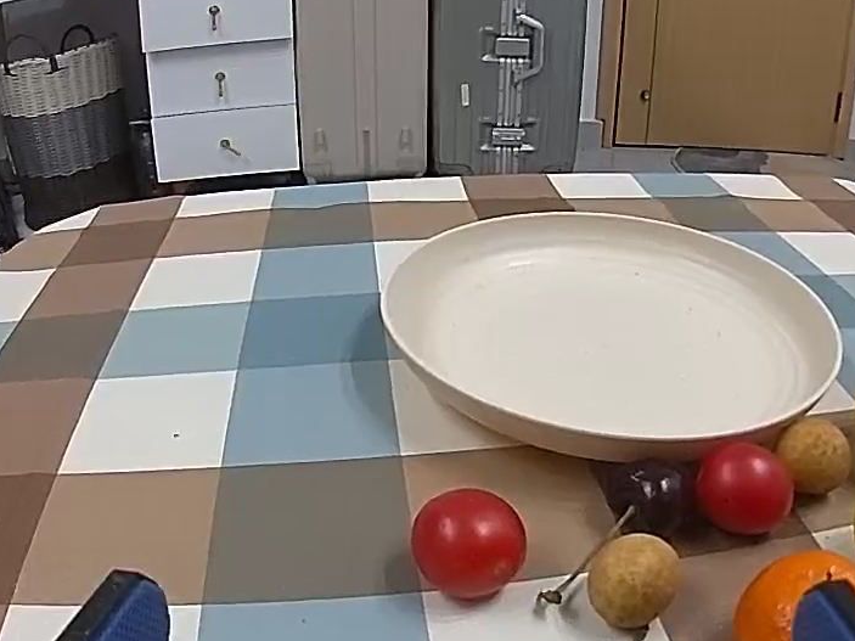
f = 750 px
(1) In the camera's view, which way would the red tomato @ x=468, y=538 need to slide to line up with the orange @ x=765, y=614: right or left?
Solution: right
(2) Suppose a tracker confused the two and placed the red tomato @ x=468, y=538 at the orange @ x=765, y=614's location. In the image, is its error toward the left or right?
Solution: right
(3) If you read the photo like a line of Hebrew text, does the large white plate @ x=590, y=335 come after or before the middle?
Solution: before
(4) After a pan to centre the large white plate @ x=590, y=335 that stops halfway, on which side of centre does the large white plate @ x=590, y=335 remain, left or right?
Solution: right
